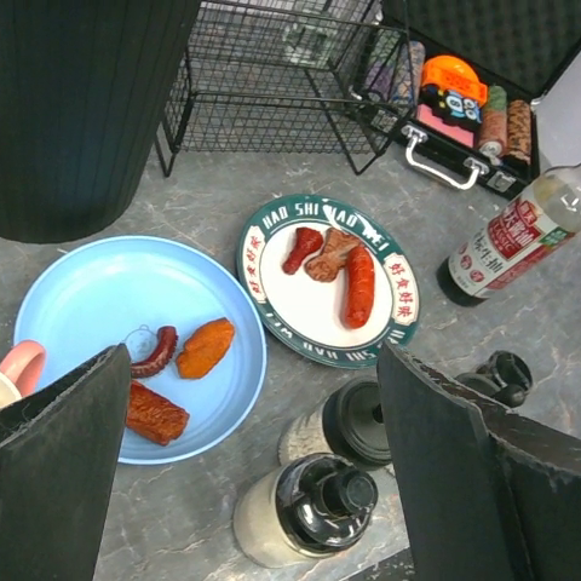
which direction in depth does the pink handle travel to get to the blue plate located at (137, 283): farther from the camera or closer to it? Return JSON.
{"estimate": "farther"}
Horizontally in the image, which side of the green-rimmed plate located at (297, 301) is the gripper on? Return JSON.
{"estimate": "left"}
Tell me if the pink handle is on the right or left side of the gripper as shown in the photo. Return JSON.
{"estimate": "left"}
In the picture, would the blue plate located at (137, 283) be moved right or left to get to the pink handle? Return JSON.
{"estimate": "left"}
